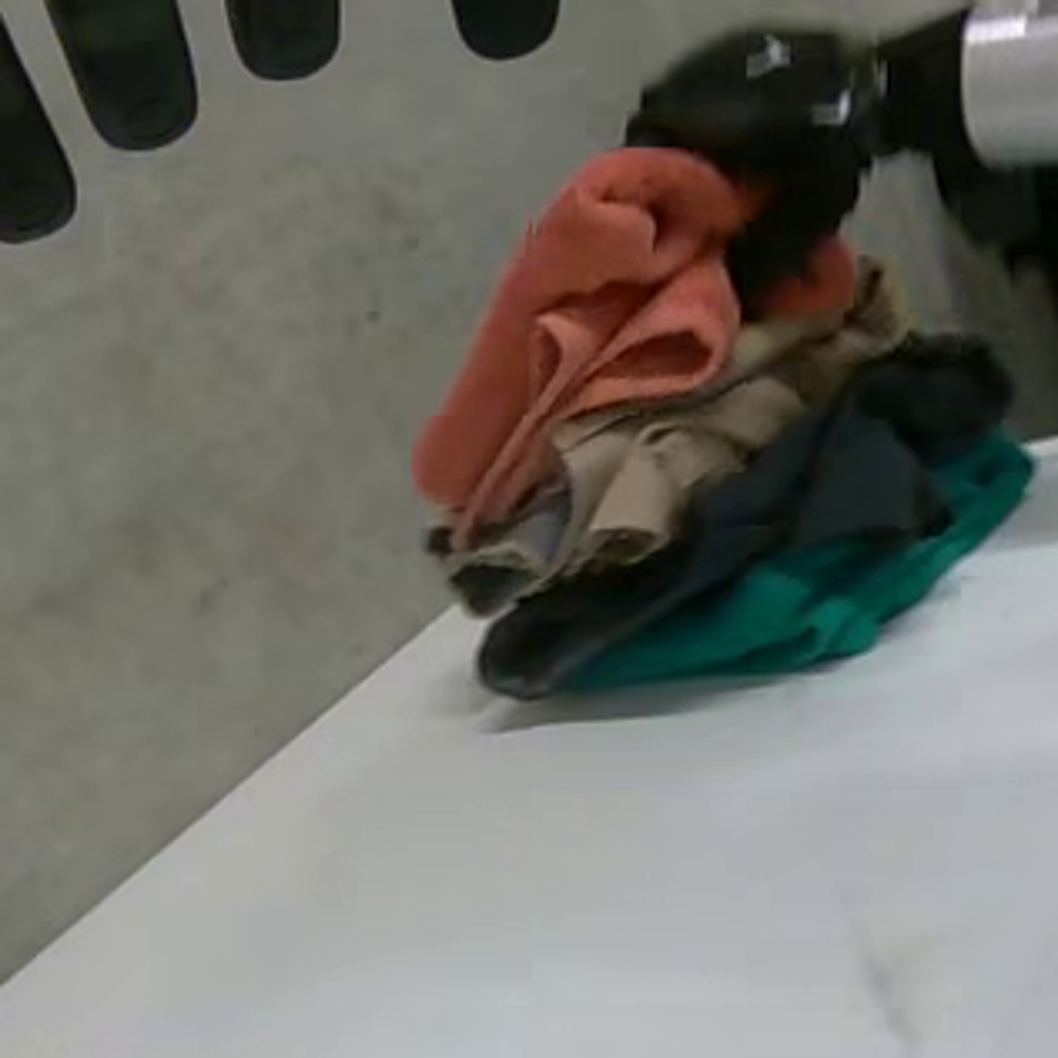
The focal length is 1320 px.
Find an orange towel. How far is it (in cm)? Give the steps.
Location: (611, 313)
Endpoints: (518, 506), (696, 157)
Apparent span = √((696 - 518)² + (506 - 157)²) = 392 px
Real span ≈ 17.2 cm
Depth = focal length · real span / apparent span = 1320 · 17.2 / 392 = 57.9 cm
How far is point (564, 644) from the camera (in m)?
0.619
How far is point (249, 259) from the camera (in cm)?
87.8
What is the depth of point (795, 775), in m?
0.504
